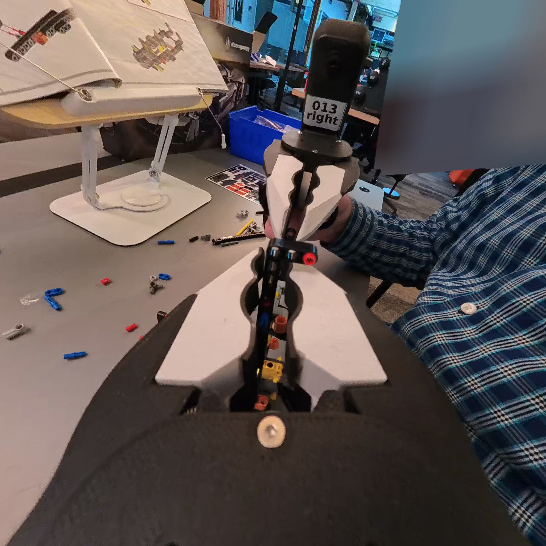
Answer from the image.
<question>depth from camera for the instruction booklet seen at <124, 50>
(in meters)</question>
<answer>About 0.285 m.</answer>
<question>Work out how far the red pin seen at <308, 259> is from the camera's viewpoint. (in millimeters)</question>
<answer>The camera is 109 mm from the red pin seen at <308, 259>.</answer>
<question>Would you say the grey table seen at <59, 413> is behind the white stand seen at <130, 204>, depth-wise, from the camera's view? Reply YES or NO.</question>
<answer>NO</answer>
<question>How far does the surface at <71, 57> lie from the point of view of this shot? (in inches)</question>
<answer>Roughly 8.7 in.</answer>
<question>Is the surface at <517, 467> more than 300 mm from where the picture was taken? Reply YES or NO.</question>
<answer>NO</answer>
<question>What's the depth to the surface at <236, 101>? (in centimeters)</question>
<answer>It's about 65.5 cm away.</answer>
